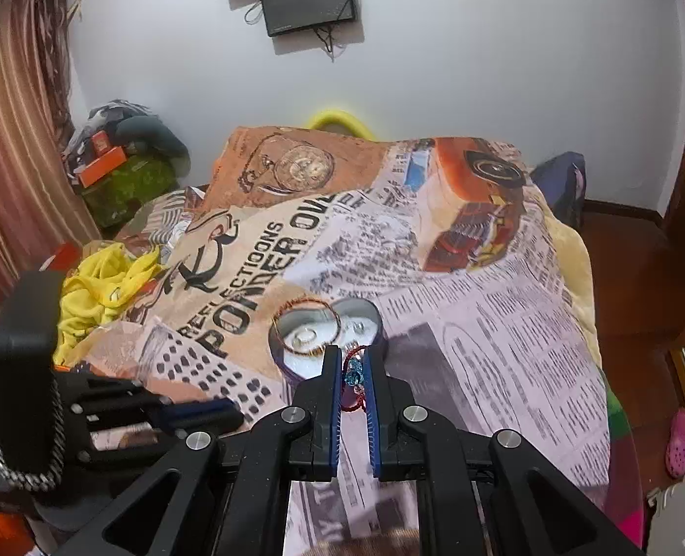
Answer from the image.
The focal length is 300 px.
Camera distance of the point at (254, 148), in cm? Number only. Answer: 65.4
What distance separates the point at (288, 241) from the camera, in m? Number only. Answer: 0.393
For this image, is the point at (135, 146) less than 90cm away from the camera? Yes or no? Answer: no
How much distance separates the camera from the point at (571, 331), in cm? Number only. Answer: 24.2
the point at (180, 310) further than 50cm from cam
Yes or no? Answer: no
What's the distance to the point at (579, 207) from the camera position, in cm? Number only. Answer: 102.2
